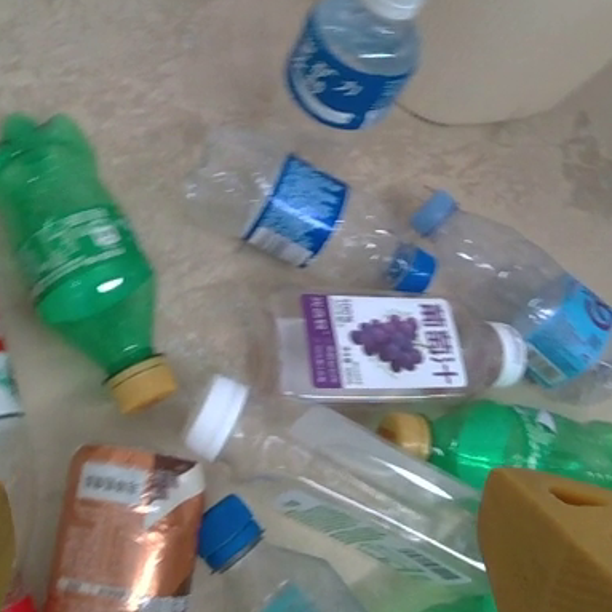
Q1. Based on this camera view, which vertical direction (down or up) increases the gripper's clearance from the upright bottle seen at (x=357, y=45)?
A. up
B. down
A1. B

Q2. Please indicate whether the gripper jaws are to the right or left of the grape-labelled bottle seen at (x=393, y=345) in the image.
A. left
B. right
A2. A

Q3. is the grape-labelled bottle seen at (x=393, y=345) left or right of the copper-labelled bottle seen at (x=122, y=548) in this picture?
A. left
B. right
A3. B

Q4. which direction does the grape-labelled bottle seen at (x=393, y=345) need to be dragged to reach the green bottle seen at (x=74, y=253), right or left?
A. left
B. right
A4. A

Q5. To reach the upright bottle seen at (x=357, y=45), which way would the green bottle seen at (x=74, y=253) need to slide across the image, right or left?
A. left
B. right
A5. B

